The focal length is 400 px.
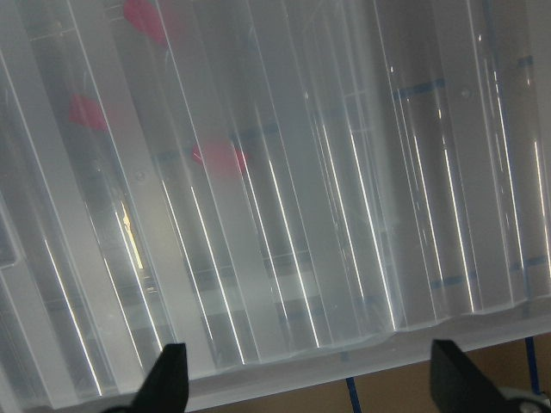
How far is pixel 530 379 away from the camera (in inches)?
20.93

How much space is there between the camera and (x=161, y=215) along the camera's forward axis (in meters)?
0.32

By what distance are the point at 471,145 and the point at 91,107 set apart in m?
0.29

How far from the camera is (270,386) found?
0.35m

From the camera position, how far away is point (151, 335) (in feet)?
1.13

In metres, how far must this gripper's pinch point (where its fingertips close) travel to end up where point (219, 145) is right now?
0.19

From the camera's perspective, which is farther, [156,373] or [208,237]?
[208,237]

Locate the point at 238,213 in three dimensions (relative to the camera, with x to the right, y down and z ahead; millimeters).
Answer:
(-34, 8, 322)

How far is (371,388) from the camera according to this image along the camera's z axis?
1.753ft

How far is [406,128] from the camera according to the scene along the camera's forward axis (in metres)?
0.31

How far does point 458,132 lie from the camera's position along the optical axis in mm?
304

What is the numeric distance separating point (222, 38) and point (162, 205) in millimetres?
137

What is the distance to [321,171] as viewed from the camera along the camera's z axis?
0.31 m

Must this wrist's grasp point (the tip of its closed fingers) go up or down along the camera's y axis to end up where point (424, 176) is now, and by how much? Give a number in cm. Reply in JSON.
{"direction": "up", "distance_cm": 8.1}

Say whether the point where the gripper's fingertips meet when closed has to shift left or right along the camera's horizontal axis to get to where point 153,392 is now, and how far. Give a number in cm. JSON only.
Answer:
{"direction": "left", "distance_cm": 4.6}

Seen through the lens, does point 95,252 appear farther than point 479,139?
Yes

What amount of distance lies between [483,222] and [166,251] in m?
0.26

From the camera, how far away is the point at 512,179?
31.1cm

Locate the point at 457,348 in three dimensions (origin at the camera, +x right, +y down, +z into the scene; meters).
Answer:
(0.061, 0.050, 0.136)

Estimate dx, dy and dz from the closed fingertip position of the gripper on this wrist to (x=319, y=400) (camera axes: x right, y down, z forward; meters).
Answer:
(0.042, 0.206, 0.377)

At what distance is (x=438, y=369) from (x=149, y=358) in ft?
0.92

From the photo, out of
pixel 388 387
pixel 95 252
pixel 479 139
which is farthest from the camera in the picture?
pixel 388 387

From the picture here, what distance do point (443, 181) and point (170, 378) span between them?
0.26 m

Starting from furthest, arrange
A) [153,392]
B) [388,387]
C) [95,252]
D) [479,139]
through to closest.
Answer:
[388,387] → [95,252] → [479,139] → [153,392]

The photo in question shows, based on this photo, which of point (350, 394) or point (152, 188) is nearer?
point (152, 188)

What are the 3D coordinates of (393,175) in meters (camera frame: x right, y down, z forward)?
(0.089, -0.023, 0.313)
